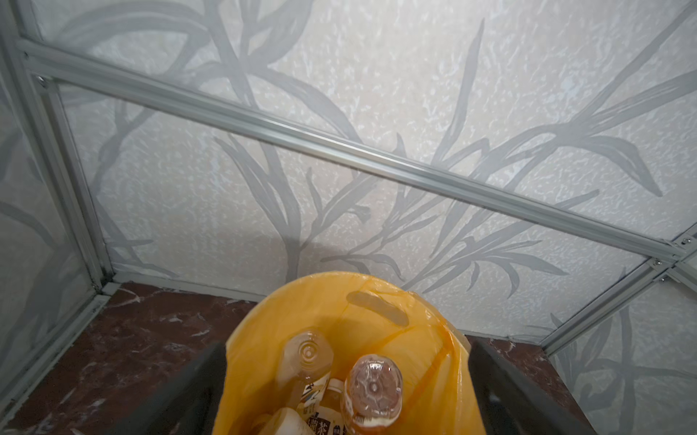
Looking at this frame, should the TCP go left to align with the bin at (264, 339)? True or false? true
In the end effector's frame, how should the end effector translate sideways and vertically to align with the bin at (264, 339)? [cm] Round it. left 9 centimetres, down 15 centimetres
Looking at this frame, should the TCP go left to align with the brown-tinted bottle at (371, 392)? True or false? false
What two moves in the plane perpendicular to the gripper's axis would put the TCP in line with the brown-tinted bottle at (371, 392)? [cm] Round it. right 3 centimetres, down 16 centimetres
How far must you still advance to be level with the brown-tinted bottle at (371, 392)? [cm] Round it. 8 centimetres
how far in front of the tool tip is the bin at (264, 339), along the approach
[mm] 126 millimetres
